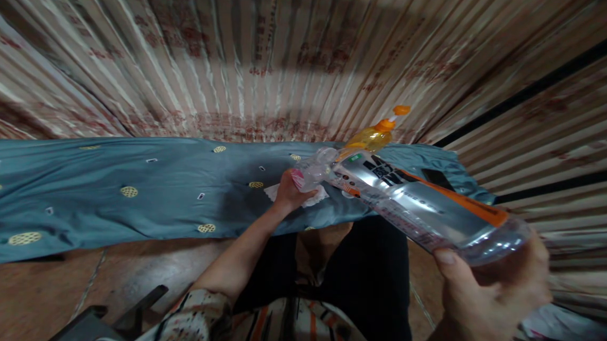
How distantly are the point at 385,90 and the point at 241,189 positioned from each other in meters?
1.004

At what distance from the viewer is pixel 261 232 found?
303 mm

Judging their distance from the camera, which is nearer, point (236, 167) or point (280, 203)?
point (280, 203)

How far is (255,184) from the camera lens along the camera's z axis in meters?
0.456

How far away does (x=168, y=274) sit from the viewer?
596 millimetres

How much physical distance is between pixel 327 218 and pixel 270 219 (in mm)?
170

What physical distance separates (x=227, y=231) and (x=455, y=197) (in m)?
0.393

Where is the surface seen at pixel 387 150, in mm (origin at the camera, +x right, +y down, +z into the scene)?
(312, -102, 680)

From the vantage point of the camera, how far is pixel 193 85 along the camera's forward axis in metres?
0.761

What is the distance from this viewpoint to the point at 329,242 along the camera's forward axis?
824mm

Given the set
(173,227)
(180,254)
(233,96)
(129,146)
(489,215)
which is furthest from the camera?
(233,96)

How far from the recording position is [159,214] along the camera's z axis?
1.099 feet

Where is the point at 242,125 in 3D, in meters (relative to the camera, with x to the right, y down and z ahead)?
(-0.390, -0.376, 1.033)

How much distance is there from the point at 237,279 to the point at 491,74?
1.401m

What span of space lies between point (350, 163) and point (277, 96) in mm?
906

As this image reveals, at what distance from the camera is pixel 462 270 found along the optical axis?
0.160m

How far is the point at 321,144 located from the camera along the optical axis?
644 mm

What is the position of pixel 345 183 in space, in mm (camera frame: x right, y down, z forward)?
(56, 23, 237)

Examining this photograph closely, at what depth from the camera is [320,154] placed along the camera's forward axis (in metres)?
0.293

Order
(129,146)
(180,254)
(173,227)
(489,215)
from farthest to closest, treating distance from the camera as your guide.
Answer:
1. (180,254)
2. (129,146)
3. (173,227)
4. (489,215)

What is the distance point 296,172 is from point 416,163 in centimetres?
53.8

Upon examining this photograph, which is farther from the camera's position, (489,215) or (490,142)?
(490,142)
